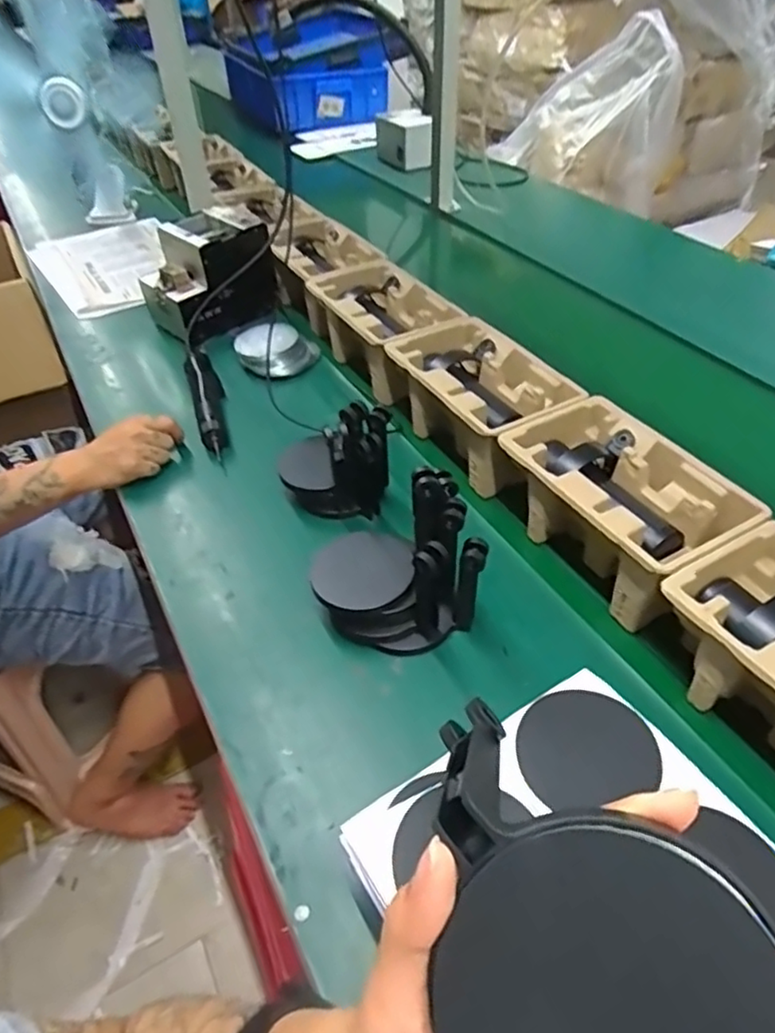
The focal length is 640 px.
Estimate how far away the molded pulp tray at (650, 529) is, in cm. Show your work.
Edge pixels: (500, 445), (669, 607)
Real span across the view: about 24.1 cm
Span in pixels = sqrt((669 - 500)^2 + (607 - 445)^2) = 234 px
Depth = focal length * real span / span in pixels = 640 * 24.1 / 234 = 65.9 cm
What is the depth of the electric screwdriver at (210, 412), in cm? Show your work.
Edge pixels: (195, 349), (221, 461)
Real span across the view: about 15.9 cm
Span in pixels = sqrt((221 - 195)^2 + (461 - 349)^2) = 115 px
Depth = focal length * real span / span in pixels = 640 * 15.9 / 115 = 88.5 cm
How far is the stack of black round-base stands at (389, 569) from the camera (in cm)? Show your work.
Edge pixels: (329, 620), (485, 542)
Real span across the view: about 16.0 cm
Span in pixels = sqrt((485 - 329)^2 + (620 - 542)^2) = 174 px
Depth = focal length * real span / span in pixels = 640 * 16.0 / 174 = 58.9 cm
